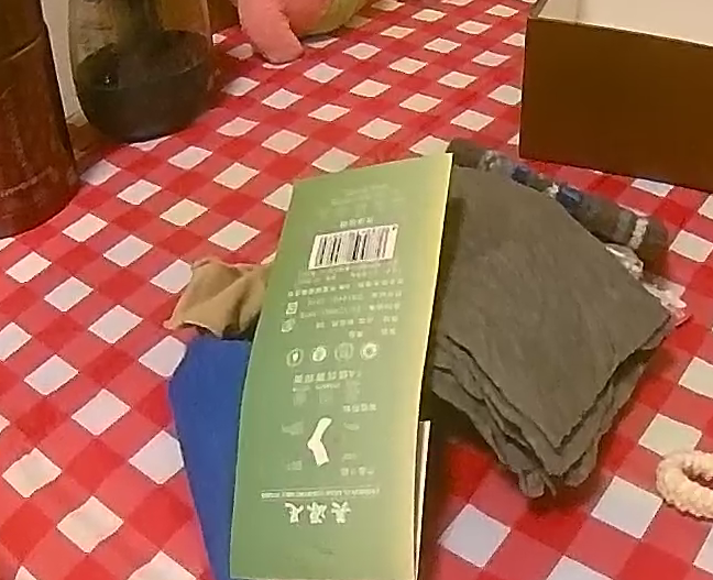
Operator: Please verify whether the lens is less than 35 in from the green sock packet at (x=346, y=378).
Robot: yes
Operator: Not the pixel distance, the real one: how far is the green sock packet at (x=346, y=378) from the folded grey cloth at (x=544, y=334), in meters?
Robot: 0.099 m
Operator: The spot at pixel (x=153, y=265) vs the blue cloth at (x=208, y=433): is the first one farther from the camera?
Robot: yes
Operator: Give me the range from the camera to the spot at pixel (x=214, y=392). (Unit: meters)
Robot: 0.414 m
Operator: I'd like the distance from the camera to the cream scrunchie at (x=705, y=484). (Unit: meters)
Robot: 0.375 m
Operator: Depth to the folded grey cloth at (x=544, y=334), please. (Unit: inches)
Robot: 15.3 in
